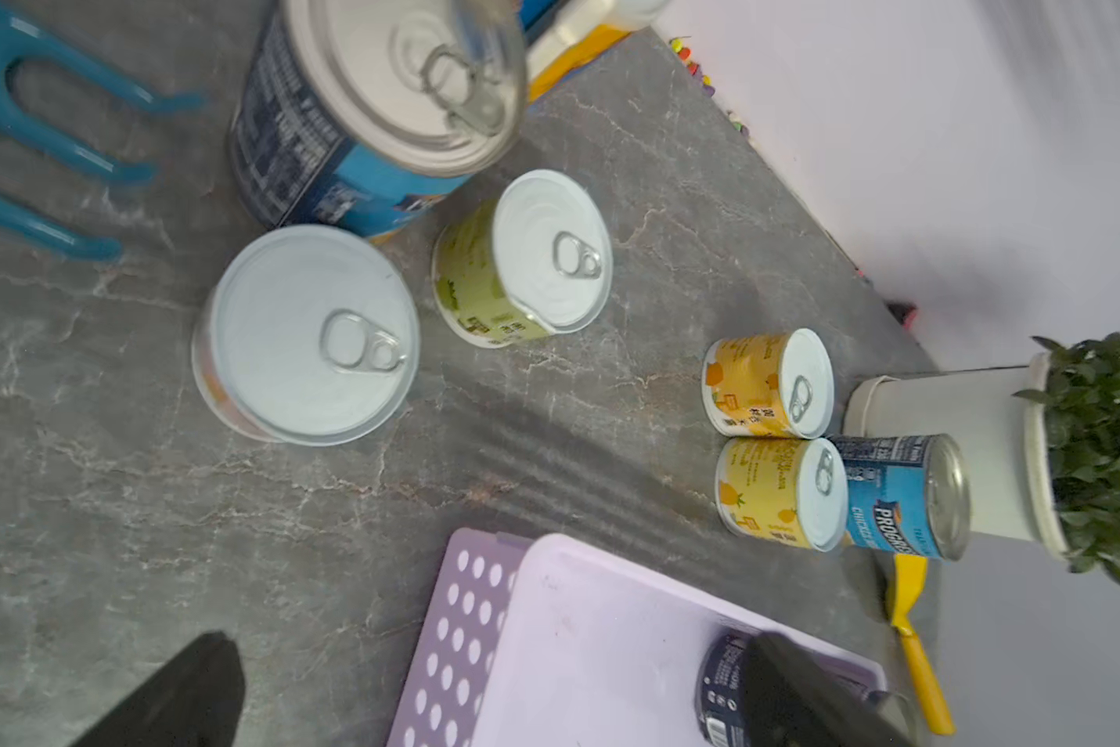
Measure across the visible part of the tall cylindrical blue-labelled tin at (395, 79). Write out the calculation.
Physical size ≈ 8.6 cm
Edges: (259, 40), (520, 116)
Size in the image = √((520 - 259)² + (116 - 40)²) = 272 px
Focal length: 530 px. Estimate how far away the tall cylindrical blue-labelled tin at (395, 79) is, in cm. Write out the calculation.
Depth = focal length × physical size / size in the image = 530 × 8.6 / 272 = 16.8 cm
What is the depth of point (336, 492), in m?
0.252
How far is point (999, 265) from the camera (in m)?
0.562
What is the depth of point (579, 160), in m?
0.360
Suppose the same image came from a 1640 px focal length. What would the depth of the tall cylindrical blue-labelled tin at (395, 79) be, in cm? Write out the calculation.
Depth = focal length × physical size / size in the image = 1640 × 8.6 / 272 = 51.9 cm
